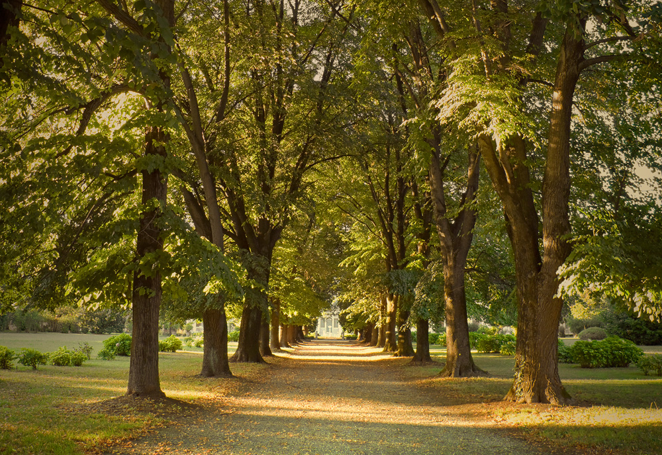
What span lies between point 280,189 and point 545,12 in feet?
44.2

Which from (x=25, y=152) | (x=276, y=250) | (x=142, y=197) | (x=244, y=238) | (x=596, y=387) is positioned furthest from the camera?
(x=276, y=250)

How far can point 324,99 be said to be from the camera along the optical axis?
55.3 feet

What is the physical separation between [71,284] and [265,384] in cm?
768

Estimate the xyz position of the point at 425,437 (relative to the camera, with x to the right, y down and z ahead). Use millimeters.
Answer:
(1452, 3207, 7582)

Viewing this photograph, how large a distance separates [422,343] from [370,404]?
1136 cm

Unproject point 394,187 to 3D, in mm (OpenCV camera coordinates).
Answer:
(3450, -2145, 26797)

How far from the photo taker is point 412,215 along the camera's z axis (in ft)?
83.8

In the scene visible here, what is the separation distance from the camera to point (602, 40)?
28.8ft

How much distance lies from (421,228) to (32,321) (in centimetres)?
5884

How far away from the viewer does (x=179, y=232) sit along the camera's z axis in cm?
896

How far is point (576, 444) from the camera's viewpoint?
22.4 feet

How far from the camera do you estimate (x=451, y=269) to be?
668 inches

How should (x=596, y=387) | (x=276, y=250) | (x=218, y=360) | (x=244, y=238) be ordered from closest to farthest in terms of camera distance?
(x=596, y=387)
(x=218, y=360)
(x=244, y=238)
(x=276, y=250)

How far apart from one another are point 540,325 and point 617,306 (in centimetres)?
144

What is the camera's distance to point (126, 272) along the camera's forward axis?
8984 millimetres

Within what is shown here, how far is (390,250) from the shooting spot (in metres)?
26.3

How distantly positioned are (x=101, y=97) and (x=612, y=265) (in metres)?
8.80

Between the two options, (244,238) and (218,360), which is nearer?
(218,360)

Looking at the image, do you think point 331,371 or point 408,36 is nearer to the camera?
point 408,36

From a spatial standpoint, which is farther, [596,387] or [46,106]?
[596,387]

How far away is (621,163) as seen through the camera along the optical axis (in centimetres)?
1084

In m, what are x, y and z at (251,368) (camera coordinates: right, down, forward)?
(-2.94, 5.25, 18.47)
